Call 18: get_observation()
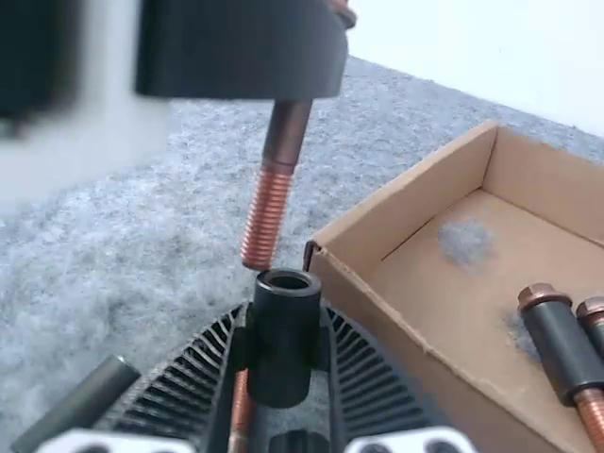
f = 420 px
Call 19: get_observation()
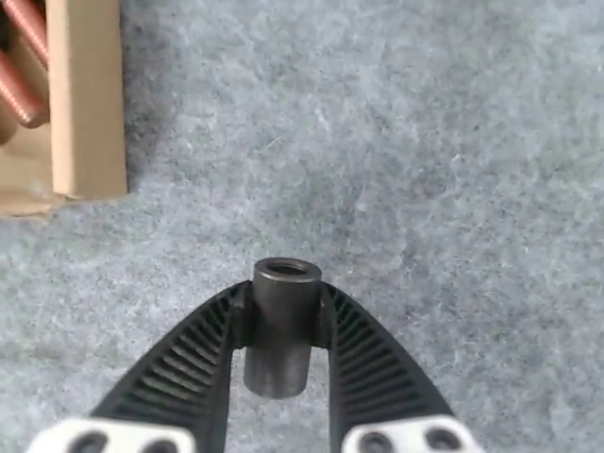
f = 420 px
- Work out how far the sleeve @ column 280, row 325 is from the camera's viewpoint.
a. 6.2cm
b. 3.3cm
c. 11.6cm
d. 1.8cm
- c
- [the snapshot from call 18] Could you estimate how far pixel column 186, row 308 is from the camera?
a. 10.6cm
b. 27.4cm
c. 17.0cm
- c
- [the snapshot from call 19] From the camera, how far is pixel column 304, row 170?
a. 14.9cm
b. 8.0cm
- a
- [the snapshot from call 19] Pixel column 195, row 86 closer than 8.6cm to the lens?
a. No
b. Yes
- a
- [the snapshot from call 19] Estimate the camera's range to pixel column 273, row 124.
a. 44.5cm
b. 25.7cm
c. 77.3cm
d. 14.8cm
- d
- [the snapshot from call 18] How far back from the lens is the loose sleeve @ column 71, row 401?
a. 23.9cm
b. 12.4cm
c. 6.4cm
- b
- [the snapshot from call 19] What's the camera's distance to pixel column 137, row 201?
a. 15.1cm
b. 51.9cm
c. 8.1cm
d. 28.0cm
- a
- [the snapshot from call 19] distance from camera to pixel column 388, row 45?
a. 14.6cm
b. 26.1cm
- a
